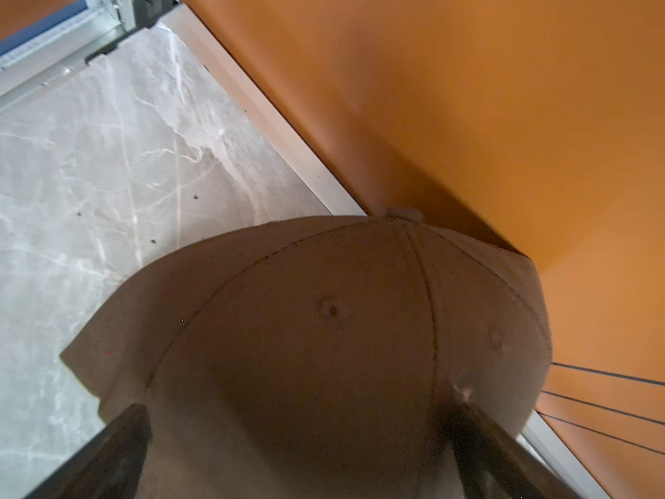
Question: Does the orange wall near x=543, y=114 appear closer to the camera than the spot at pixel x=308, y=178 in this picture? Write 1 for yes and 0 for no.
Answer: 1

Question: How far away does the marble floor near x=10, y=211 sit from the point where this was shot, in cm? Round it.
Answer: 12 centimeters

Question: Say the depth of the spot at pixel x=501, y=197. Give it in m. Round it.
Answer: 0.15 meters

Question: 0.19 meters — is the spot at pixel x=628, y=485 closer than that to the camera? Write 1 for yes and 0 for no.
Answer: 0

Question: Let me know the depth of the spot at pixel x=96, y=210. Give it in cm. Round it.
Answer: 13 centimeters

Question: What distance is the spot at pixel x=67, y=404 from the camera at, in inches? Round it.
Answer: 5 inches

